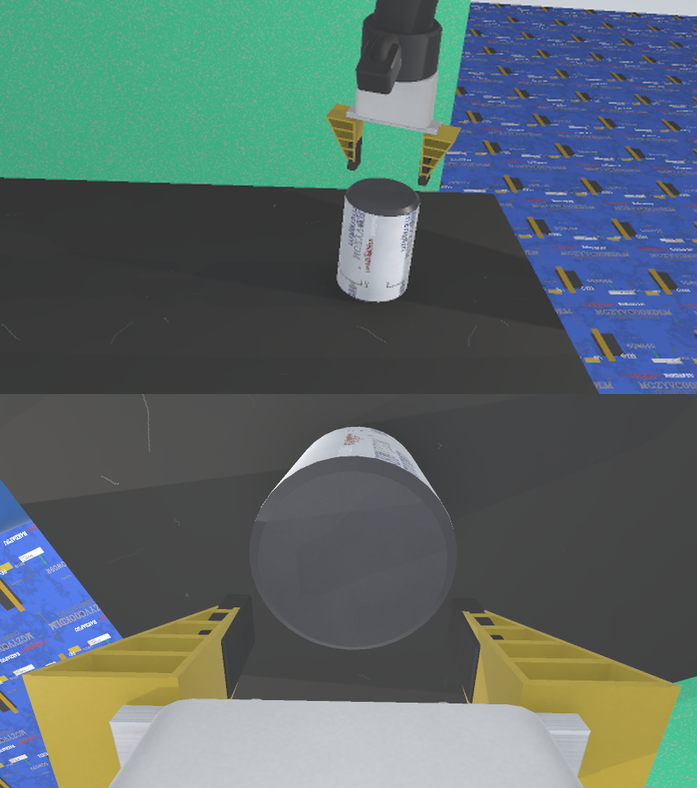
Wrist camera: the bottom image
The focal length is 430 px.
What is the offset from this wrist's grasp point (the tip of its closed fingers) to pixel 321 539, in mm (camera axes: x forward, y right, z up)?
(5, -10, 28)

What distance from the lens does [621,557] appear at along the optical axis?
26.0 cm

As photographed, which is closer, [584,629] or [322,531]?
[322,531]

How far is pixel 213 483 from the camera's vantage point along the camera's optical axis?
0.249 metres

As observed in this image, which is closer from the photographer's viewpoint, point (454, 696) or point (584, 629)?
point (584, 629)

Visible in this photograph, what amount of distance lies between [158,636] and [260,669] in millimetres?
208

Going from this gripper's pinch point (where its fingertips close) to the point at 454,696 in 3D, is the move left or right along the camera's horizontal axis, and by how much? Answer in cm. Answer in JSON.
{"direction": "right", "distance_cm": 7.6}

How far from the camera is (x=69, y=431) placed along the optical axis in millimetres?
239

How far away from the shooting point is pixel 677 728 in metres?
0.582

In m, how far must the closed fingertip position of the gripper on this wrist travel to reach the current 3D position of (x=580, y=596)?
0.197

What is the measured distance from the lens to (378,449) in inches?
6.16

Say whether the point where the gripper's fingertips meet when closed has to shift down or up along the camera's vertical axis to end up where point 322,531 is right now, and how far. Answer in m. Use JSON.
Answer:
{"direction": "up", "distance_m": 0.030}

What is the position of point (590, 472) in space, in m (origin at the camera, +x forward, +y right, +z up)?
(0.239, 0.136, 0.066)

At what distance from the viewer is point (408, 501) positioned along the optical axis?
0.139 metres

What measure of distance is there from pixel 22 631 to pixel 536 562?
160.9 cm

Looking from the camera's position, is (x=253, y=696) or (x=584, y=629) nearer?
(x=584, y=629)

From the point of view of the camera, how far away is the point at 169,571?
274mm

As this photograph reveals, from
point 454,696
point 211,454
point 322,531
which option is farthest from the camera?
point 454,696

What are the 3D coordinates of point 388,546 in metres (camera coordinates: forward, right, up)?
(0.146, 0.014, 0.015)

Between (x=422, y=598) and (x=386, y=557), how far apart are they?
0.069 ft

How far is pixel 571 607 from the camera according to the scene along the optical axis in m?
0.276

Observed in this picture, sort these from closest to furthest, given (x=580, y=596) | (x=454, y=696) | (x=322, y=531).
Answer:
1. (x=322, y=531)
2. (x=580, y=596)
3. (x=454, y=696)

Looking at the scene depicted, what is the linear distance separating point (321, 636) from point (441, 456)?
0.134 metres

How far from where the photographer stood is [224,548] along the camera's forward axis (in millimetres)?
266

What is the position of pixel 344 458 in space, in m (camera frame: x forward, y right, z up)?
(0.137, -0.001, 0.042)

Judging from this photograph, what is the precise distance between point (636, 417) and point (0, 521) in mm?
621

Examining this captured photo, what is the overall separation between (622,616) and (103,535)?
0.333 m
